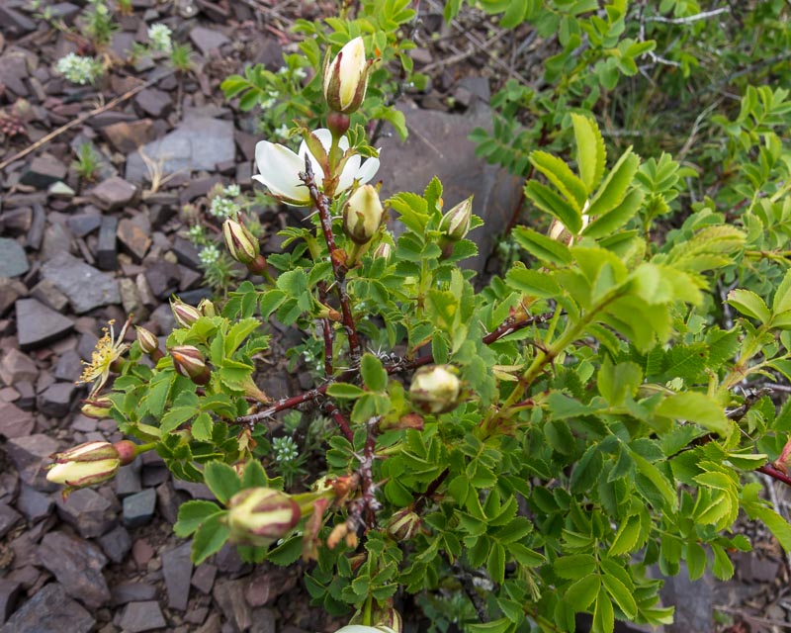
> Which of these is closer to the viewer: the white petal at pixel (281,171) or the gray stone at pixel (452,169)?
white petal
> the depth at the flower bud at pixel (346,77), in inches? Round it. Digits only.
13
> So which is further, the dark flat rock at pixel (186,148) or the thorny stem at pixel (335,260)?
dark flat rock
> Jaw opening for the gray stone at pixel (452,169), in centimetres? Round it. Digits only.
9
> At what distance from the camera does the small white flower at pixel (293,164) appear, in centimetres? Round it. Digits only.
34
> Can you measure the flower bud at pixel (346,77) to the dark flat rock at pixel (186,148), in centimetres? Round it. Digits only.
33
